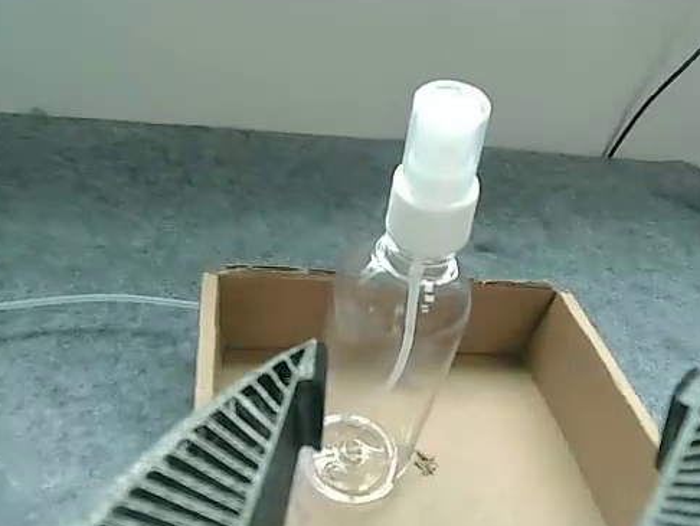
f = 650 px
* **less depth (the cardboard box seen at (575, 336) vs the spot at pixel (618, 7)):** The cardboard box seen at (575, 336)
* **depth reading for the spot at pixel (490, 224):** 16 inches
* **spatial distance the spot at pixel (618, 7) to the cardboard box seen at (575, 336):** 11 inches
